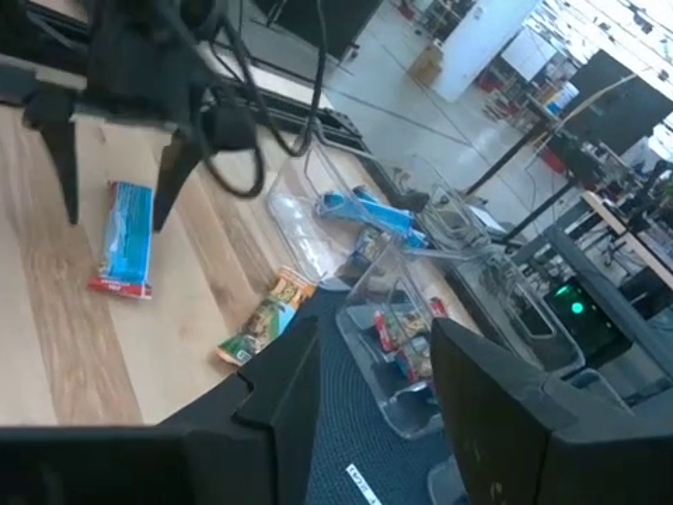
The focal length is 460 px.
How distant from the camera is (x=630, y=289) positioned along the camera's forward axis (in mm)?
2958

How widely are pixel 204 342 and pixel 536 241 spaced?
10.927 ft

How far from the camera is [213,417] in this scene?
60 millimetres

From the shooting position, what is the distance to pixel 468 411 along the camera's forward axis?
84 mm

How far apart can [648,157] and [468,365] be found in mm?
3696

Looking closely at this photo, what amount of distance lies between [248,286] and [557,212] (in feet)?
11.256

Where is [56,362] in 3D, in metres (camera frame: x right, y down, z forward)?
(-0.170, 0.067, 0.274)

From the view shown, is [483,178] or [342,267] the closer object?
[342,267]

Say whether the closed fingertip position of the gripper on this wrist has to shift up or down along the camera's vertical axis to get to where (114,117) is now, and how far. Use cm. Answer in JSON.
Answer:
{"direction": "up", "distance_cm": 11.8}

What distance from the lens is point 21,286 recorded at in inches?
11.54

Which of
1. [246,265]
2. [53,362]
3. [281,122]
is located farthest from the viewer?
[281,122]

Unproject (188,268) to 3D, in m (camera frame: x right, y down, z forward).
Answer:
(-0.127, 0.014, 0.392)

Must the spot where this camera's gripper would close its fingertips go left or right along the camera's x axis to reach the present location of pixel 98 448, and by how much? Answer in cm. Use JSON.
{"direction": "left", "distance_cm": 2.9}

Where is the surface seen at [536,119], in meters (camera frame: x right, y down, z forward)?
(1.444, -0.958, 3.285)

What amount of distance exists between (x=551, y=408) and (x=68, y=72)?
55.4 cm

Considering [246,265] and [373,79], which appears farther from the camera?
[373,79]

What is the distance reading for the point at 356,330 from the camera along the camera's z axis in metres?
0.468

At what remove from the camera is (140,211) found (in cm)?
37.4

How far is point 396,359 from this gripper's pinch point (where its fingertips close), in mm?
373

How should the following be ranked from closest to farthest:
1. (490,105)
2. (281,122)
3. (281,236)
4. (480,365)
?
(480,365) → (281,236) → (281,122) → (490,105)

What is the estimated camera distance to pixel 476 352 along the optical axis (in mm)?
85

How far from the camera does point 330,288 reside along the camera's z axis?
1.621 ft

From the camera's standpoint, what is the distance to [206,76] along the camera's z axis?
321mm

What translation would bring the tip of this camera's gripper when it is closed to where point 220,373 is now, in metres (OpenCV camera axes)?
(-0.097, 0.072, 0.231)

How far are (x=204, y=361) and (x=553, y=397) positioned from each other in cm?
30.8

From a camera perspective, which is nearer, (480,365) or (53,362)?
(480,365)

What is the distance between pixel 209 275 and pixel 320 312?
117 millimetres
